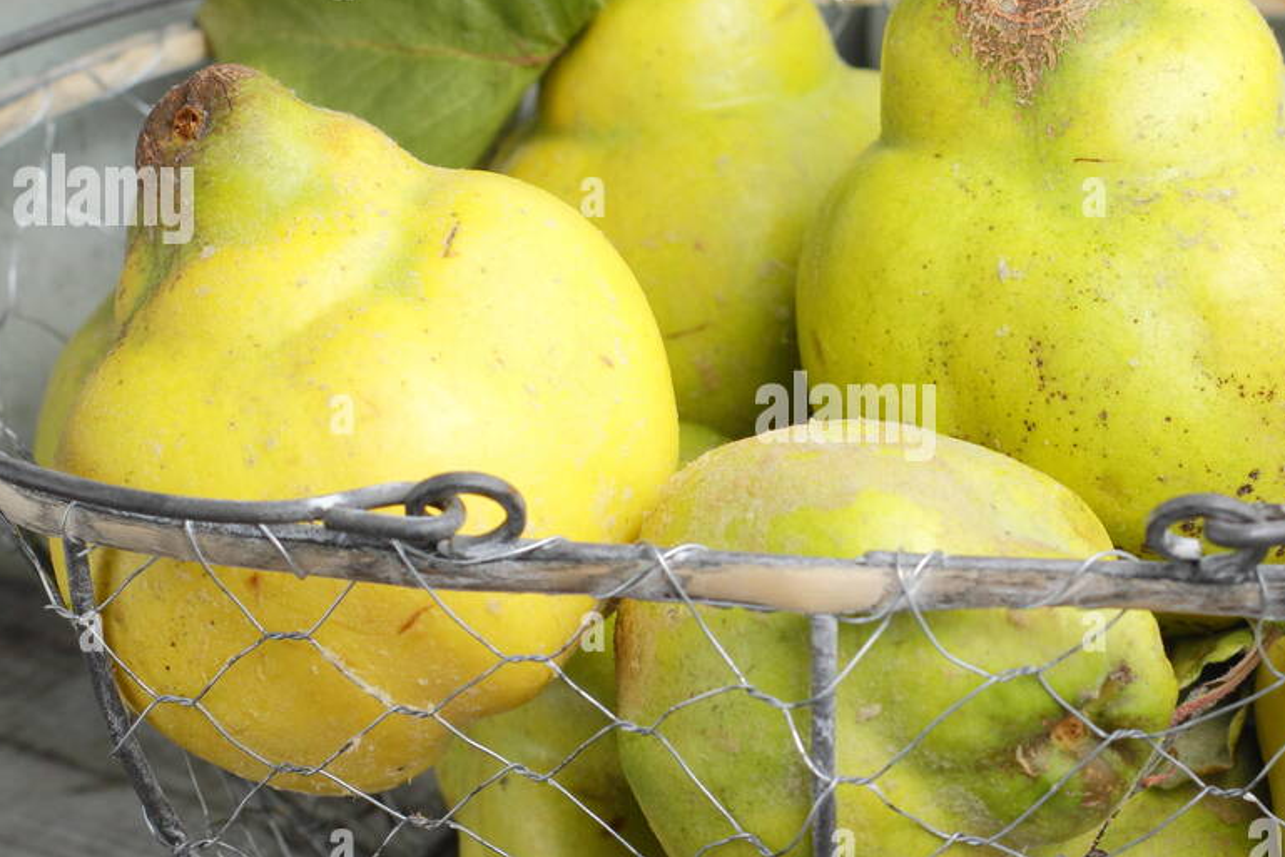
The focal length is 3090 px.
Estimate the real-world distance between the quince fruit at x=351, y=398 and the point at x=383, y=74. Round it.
It comes to 14 centimeters.
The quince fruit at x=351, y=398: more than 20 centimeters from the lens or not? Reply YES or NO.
YES
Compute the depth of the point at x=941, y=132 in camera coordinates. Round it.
About 45 centimeters.
